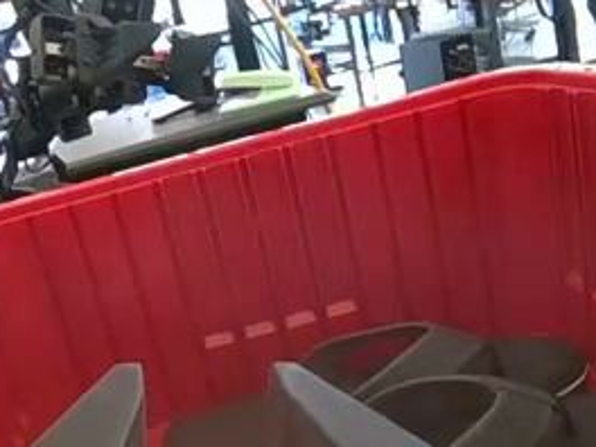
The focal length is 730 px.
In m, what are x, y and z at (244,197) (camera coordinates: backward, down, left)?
(-0.536, -0.018, 0.040)

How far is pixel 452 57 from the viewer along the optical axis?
17.869 feet

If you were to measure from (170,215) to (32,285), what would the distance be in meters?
0.112

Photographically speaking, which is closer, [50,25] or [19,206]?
[19,206]

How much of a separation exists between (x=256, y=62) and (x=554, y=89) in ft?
3.637

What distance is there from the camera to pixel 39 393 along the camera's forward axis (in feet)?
1.659

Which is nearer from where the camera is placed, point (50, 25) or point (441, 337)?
point (441, 337)

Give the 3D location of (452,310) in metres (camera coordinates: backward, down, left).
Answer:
(-0.589, 0.067, -0.114)

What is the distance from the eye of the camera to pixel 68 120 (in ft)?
2.283

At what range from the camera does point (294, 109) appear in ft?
3.619

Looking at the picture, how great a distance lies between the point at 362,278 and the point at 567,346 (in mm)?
142

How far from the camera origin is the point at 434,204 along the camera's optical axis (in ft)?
1.873

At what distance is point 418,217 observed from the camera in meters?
0.570

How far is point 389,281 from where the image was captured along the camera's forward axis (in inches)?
22.56

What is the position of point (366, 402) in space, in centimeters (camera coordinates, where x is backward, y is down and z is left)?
(-44.4, 10.6, -3.9)

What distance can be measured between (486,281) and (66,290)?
31.5 centimetres

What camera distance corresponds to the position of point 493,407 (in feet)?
1.302

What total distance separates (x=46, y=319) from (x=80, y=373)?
5.0 centimetres

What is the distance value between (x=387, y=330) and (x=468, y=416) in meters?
0.137

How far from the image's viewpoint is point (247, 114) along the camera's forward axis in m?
1.111
